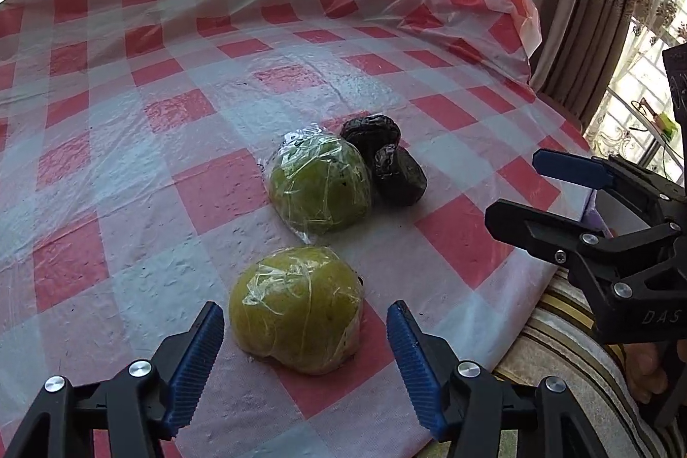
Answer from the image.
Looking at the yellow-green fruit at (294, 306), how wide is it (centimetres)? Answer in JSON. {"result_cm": 6}
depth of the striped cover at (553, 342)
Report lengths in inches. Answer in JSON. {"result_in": 5}
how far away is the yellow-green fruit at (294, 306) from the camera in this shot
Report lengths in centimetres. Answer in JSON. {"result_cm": 12}
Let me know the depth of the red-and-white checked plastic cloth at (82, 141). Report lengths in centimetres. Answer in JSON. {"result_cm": 22}
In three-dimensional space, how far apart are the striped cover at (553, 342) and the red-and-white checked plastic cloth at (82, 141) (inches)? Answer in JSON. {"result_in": 15}
